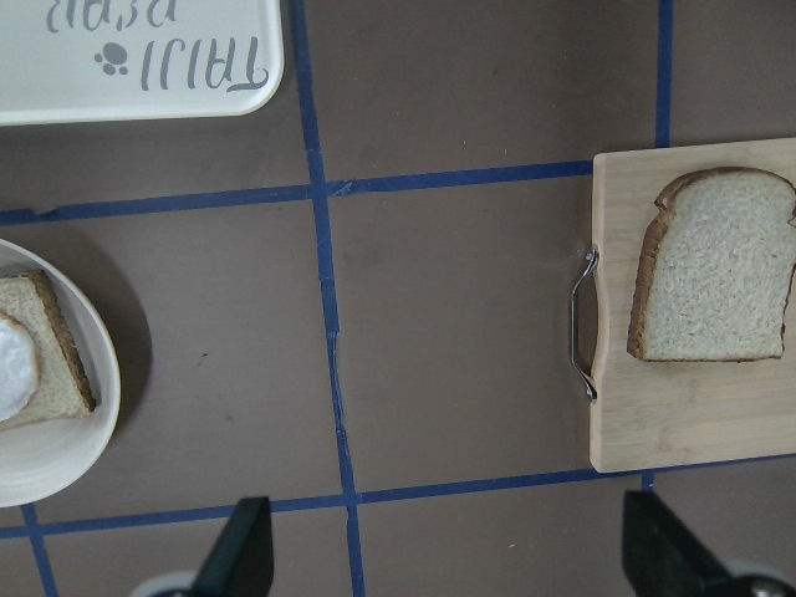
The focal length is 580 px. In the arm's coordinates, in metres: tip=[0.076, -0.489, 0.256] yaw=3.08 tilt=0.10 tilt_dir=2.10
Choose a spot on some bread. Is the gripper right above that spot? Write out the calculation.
Bread: at (717, 260)
Where the gripper would land: (397, 310)
Offset right in the image ≈ 0.215 m
Offset up in the image ≈ 0.033 m
Image right, in the arm's axes = (cos(yaw), sin(yaw)) = (cos(3.08), sin(3.08)) = (-0.998, 0.062)
Image up, in the arm's axes = (-sin(yaw), cos(yaw)) = (-0.062, -0.998)
Move = offset right * image right + offset up * image up = 0.215 * (-0.998, 0.062) + 0.033 * (-0.062, -0.998) = (-0.217, -0.020) m
New position = tip + move = (0.076, -0.489) + (-0.217, -0.020) = (-0.141, -0.509) m
Length of the move = sqrt((-0.217)^2 + (-0.020)^2) = 0.218 m
Lined up (within 0.02 m)? 0.218 >= 0.02, so no
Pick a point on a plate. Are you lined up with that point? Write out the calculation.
Plate: at (45, 457)
Where the gripper would land: (397, 310)
Offset right in the image ≈ -0.259 m
Offset up in the image ≈ -0.100 m
Image right, in the arm's axes = (cos(yaw), sin(yaw)) = (cos(3.08), sin(3.08)) = (-0.998, 0.062)
Image up, in the arm's axes = (-sin(yaw), cos(yaw)) = (-0.062, -0.998)
Move = offset right * image right + offset up * image up = -0.259 * (-0.998, 0.062) + (-0.100) * (-0.062, -0.998) = (0.265, 0.084) m
New position = tip + move = (0.076, -0.489) + (0.265, 0.084) = (0.341, -0.405) m
Length of the move = sqrt(0.265^2 + 0.084^2) = 0.278 m
Lined up (within 0.02 m)? 0.278 >= 0.02, so no
